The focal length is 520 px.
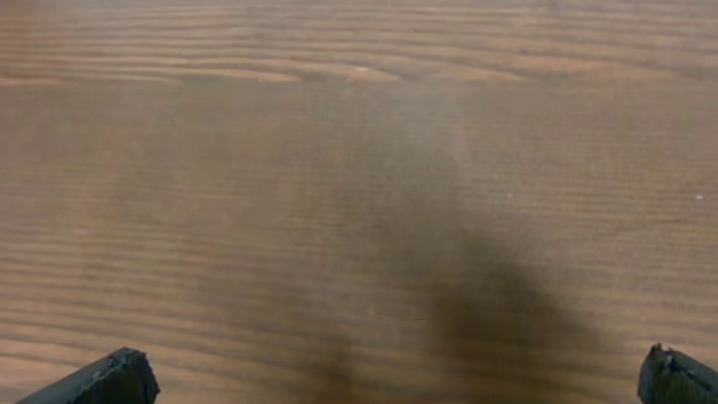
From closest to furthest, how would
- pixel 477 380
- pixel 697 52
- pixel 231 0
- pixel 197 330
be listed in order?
pixel 477 380 → pixel 197 330 → pixel 697 52 → pixel 231 0

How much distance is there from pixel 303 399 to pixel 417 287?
6.5 centimetres

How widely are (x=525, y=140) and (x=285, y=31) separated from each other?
17.5 cm

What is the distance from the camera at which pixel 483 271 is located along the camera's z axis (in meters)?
0.227

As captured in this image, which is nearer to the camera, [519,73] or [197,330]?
[197,330]

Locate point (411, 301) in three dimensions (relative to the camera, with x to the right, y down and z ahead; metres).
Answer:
(0.023, 0.043, 0.224)

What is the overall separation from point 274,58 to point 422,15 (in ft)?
0.329

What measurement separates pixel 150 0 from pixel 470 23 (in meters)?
0.233

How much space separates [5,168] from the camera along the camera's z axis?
30.3cm

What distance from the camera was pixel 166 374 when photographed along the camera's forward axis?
22.0 cm

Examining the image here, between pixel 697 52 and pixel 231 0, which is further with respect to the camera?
pixel 231 0

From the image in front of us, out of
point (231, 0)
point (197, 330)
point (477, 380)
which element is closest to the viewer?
point (477, 380)

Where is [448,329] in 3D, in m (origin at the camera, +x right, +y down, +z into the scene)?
(0.037, 0.052, 0.214)

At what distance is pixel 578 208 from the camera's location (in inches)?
9.42

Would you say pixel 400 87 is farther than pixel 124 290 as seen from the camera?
Yes

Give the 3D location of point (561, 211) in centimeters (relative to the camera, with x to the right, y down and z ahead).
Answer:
(9.5, 0.5, 23.9)

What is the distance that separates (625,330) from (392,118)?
15.6 centimetres

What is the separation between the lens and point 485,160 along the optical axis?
0.263 m

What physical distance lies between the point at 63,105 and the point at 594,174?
0.310 metres

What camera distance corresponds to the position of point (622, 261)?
221 mm

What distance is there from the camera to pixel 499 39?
0.315 meters

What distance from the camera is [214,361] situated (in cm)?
22.0

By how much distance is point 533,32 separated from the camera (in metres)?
0.315
